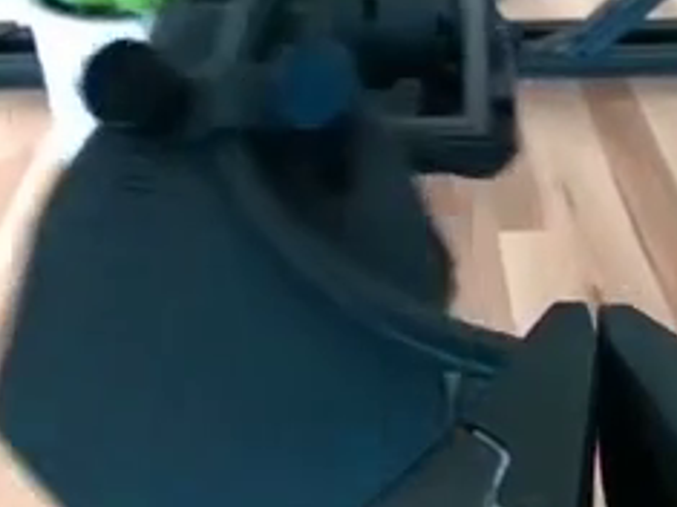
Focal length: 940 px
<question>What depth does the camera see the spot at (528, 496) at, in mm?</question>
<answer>Around 63 millimetres</answer>
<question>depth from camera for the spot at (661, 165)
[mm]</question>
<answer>Around 647 millimetres</answer>
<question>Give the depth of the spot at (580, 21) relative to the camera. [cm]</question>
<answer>Around 76.1 centimetres</answer>
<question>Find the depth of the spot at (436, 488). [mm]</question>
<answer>Around 65 millimetres</answer>
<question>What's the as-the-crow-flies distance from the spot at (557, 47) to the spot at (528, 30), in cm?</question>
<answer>Around 4.5 centimetres</answer>
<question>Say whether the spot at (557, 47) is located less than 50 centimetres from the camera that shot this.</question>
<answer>No</answer>
